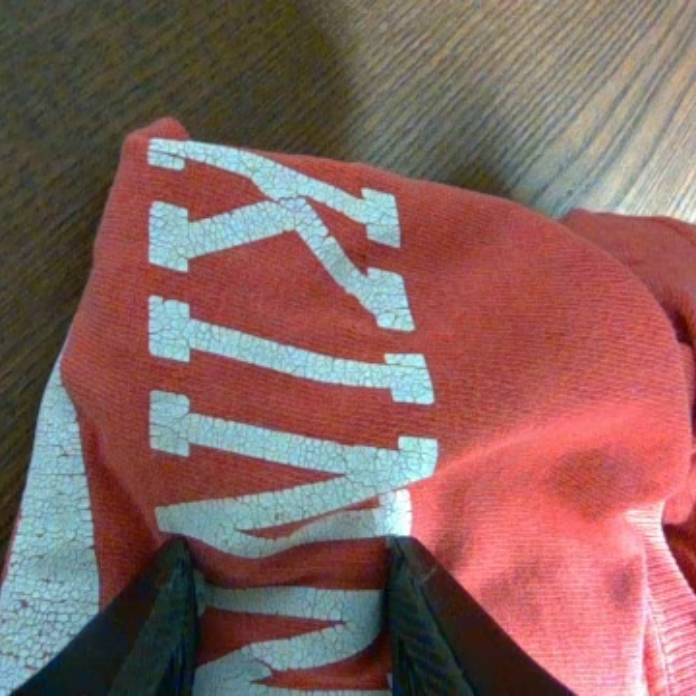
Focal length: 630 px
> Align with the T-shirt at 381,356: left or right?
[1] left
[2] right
2
